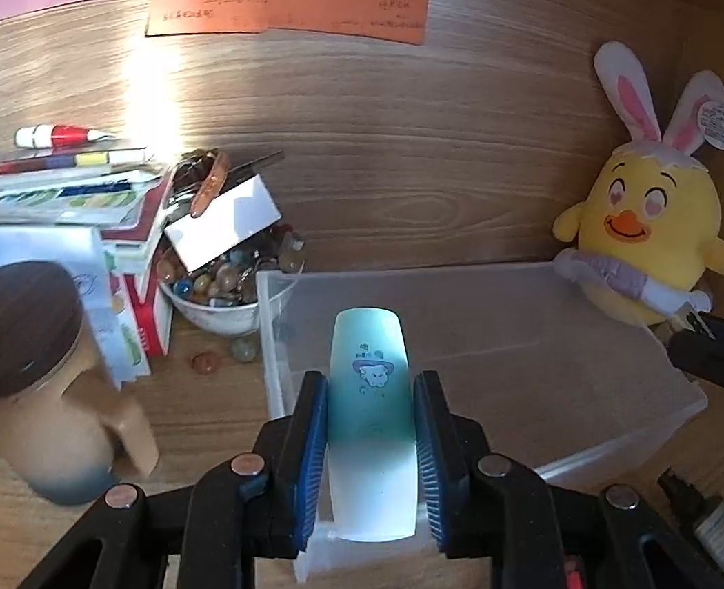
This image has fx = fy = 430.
Where along the depth axis is the point at 622,490, counting from the camera?
6.2 centimetres

The point at 109,264 further away than the point at 449,581? (yes/no)
Yes

In this picture, how far from the camera is the point at 269,121?
29.8 centimetres

How far back from the lens is the point at 236,44?
25.5 centimetres

Distance of the point at 56,5 from the lens?
18.8 centimetres

Depth reading at the point at 312,9?
25.3 centimetres

